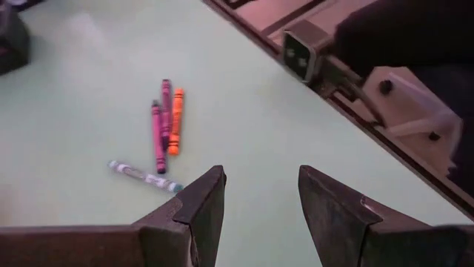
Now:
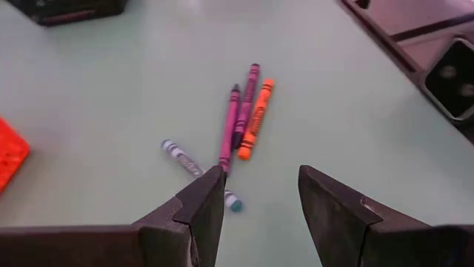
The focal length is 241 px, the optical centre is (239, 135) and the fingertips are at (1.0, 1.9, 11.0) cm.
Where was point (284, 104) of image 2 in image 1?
[195, 105]
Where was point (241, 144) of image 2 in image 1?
[169, 144]
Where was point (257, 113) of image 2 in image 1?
[175, 117]
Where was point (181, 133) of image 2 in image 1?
[120, 151]
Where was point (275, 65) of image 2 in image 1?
[182, 76]
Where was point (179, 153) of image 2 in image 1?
[124, 167]
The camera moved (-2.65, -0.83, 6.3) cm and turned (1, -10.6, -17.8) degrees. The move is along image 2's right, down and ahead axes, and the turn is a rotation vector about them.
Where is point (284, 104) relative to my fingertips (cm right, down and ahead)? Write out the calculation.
Same point in image 1: (195, 105)
Lens distortion: small
With the camera's turn undone = (195, 105) rotated by (-1, 10.6, 17.8) degrees = (250, 105)
Disparity in x = 250 − 284 = -34 px
Pixels from centre = 250 − 239 = 11 px
Depth = (focal length × move right − pixels from centre × move ahead) / disparity = (241 × (-2.65) − 11 × 6.3) / (-34) = (-638.65 − 69.3) / (-34) = -707.95 / (-34) = 20.8 cm
Right of the camera = (x − centre x) × depth / focal length = (284 − 239) × 20.8 / 241 = 3.9 cm
Down from the camera = (y − centre y) × depth / focal length = (104 − 135) × 20.8 / 241 = -2.7 cm
Offset = (right, down, depth) − fingertips = (3.9, -2.7, 20.8) − (1.0, 1.9, 11.0) = (2.9, -4.6, 9.8) cm
If I closed now, would that point be between the fingertips? no
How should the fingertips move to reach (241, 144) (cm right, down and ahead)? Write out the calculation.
Same point in image 1: (169, 144)
Lens distortion: small
With the camera's turn undone = (169, 144) rotated by (-1, 10.6, 17.8) degrees = (215, 133)
Disparity in x = 215 − 241 = -26 px
Pixels from centre = 215 − 239 = -24 px
Depth = (focal length × move right − pixels from centre × move ahead) / disparity = (241 × (-2.65) − (-24) × 6.3) / (-26) = (-638.65 − (-151.2)) / (-26) = -487.45 / (-26) = 18.7 cm
Right of the camera = (x − centre x) × depth / focal length = (241 − 239) × 18.7 / 241 = 0.2 cm
Down from the camera = (y − centre y) × depth / focal length = (144 − 135) × 18.7 / 241 = 0.7 cm
Offset = (right, down, depth) − fingertips = (0.2, 0.7, 18.7) − (1.0, 1.9, 11.0) = (-0.8, -1.2, 7.7) cm
If I closed now, would that point be between the fingertips? no
